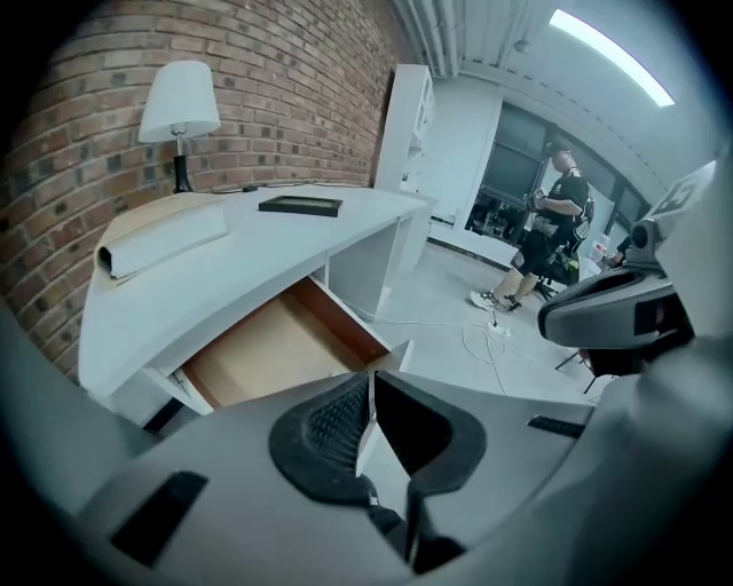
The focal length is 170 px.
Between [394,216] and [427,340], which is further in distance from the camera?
[427,340]

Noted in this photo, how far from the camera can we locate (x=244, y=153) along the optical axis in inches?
18.43

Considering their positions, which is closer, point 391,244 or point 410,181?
point 391,244

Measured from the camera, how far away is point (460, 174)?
2045 mm

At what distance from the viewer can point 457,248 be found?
2.653 meters

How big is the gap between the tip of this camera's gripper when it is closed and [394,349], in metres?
0.261

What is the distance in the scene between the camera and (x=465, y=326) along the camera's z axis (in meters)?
1.224

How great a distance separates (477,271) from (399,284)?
1.367 metres

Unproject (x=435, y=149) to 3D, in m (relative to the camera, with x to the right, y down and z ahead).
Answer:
(0.944, -2.000, 1.949)

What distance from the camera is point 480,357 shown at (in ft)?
3.283

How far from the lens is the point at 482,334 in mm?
1181

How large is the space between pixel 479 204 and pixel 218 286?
317.0cm

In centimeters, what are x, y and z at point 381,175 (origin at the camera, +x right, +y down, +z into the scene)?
(12.0, -104.4, 139.5)

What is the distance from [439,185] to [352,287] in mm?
2245

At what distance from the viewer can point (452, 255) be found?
2.462m

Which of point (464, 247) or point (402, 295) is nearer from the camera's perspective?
point (402, 295)

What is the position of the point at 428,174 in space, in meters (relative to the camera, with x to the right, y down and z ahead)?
(0.874, -1.697, 2.169)

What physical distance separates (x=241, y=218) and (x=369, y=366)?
0.408 meters

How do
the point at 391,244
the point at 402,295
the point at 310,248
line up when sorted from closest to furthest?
the point at 310,248, the point at 391,244, the point at 402,295

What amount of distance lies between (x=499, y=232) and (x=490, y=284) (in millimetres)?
1184

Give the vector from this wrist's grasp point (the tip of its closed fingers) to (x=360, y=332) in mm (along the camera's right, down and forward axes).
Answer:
(-27, 38, 264)

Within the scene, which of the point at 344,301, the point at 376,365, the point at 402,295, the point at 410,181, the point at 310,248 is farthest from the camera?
the point at 410,181

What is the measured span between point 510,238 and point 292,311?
3367 mm

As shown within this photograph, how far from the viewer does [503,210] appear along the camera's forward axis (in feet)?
7.245

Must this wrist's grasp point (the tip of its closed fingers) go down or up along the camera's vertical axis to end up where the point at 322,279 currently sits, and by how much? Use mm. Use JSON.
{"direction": "up", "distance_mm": 77}

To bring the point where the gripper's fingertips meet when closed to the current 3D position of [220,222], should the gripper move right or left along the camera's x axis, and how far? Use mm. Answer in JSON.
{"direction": "left", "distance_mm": 189}

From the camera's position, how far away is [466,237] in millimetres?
2525
